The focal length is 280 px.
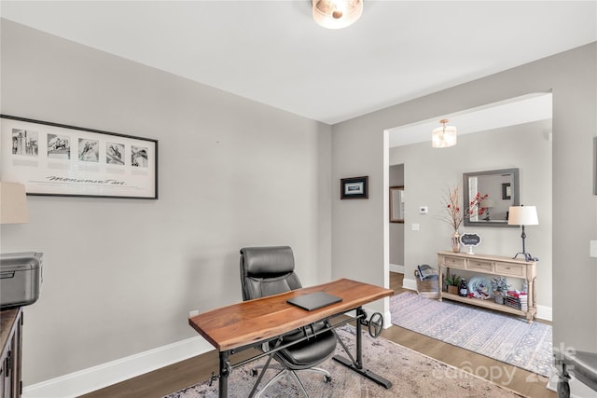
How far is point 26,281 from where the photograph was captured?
1.42 meters

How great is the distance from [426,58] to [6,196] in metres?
2.98

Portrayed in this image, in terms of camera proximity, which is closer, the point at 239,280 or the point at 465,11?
the point at 465,11

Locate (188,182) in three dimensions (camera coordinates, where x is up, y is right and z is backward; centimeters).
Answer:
(16, -104, -263)

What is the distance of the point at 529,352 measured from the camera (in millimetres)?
2670

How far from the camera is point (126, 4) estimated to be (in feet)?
5.54

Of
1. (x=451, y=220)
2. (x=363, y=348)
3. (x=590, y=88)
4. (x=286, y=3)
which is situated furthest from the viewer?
(x=451, y=220)

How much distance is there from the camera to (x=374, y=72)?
250 cm

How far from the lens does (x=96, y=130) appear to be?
216cm

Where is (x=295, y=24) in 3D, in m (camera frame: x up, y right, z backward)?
(1.17, -0.02, -1.87)

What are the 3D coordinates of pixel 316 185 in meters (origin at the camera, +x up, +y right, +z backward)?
(0.19, 0.25, -3.81)

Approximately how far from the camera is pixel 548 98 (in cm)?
291

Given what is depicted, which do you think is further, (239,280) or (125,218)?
(239,280)

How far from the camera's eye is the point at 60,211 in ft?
6.58

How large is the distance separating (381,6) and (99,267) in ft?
8.86

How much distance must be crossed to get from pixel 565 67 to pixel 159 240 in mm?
3570

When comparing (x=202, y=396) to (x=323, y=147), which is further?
(x=323, y=147)

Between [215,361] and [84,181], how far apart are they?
6.16ft

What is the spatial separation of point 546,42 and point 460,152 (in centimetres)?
247

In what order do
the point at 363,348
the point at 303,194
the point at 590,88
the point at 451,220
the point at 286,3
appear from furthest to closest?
the point at 451,220 > the point at 303,194 > the point at 363,348 > the point at 590,88 > the point at 286,3

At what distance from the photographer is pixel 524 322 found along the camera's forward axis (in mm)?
3369

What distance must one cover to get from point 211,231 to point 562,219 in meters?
2.97

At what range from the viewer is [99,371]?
2121 millimetres
